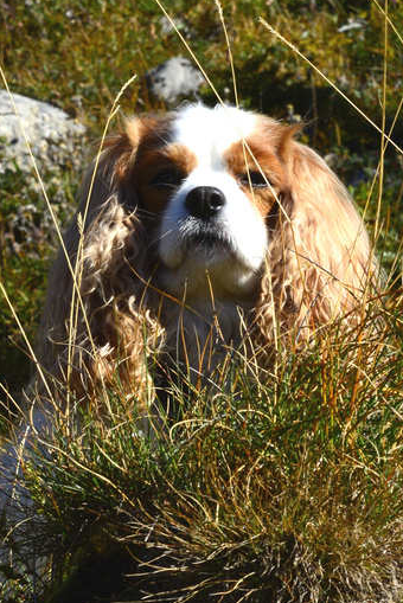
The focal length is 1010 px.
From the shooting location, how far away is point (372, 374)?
231cm

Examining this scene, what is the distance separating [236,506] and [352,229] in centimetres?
122

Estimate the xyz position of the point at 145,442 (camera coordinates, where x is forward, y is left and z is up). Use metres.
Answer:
(2.35, 0.13, -0.32)

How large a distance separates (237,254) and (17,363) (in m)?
2.32

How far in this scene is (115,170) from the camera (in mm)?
3036

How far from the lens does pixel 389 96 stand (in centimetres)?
584

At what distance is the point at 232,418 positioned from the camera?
7.73 feet

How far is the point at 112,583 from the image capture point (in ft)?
7.84

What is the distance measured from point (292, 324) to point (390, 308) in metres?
0.44

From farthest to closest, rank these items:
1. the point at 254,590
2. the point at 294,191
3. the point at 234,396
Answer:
1. the point at 294,191
2. the point at 234,396
3. the point at 254,590

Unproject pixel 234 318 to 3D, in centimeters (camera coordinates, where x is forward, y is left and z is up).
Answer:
(292, -9, -5)

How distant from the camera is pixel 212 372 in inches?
103

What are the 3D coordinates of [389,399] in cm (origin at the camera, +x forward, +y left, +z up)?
(234, -43, -22)

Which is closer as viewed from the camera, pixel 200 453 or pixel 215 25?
pixel 200 453

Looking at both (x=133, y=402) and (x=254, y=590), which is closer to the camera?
(x=254, y=590)

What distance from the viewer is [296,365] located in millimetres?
2414

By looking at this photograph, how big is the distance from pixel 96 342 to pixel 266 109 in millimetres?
3515

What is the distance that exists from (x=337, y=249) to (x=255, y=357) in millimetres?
700

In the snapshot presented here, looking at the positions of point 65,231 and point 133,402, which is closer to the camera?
point 133,402

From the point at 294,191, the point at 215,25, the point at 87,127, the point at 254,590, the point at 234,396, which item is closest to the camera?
the point at 254,590

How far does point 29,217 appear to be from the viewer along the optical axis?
5.30 meters

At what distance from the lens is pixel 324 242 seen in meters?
2.94

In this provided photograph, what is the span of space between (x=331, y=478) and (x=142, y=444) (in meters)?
0.45
